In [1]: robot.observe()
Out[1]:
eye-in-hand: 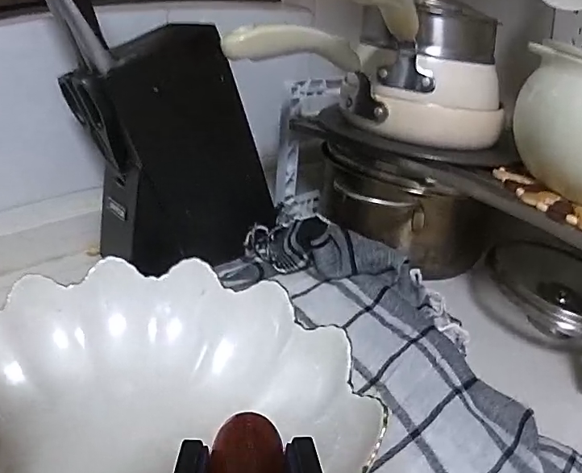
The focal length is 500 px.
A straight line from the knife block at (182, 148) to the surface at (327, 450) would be 27.3 cm long.
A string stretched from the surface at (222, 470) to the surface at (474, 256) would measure 46.6 cm.
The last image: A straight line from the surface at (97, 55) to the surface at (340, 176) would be 26.1 cm long.
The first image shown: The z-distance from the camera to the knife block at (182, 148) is 41.2 cm.
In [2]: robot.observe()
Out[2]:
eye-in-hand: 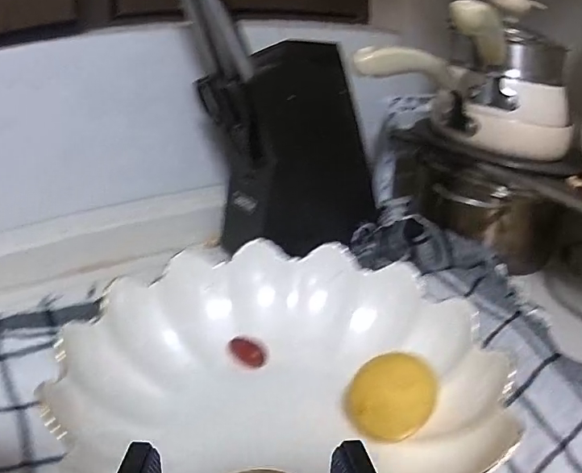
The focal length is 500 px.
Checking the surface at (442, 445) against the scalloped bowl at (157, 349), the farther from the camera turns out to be the scalloped bowl at (157, 349).
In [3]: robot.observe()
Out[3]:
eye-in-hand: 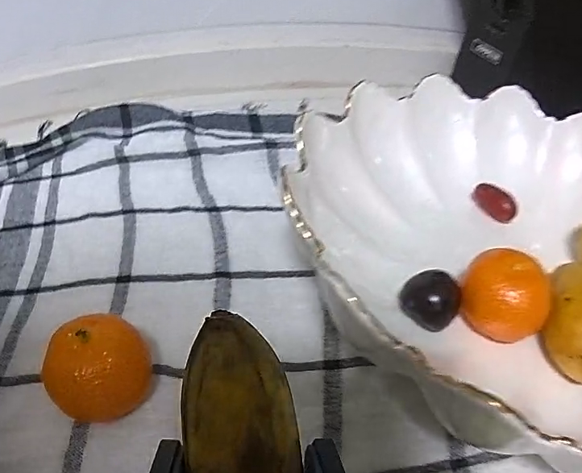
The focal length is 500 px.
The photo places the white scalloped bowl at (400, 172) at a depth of 31.2 cm.
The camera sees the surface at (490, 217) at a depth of 30.9 cm.
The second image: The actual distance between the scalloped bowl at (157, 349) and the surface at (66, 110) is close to 27.0 cm.
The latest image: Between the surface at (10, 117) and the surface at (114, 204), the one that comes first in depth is the surface at (114, 204).
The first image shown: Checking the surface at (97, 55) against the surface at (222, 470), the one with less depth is the surface at (222, 470).
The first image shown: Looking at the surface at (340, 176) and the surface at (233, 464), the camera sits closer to the surface at (233, 464).
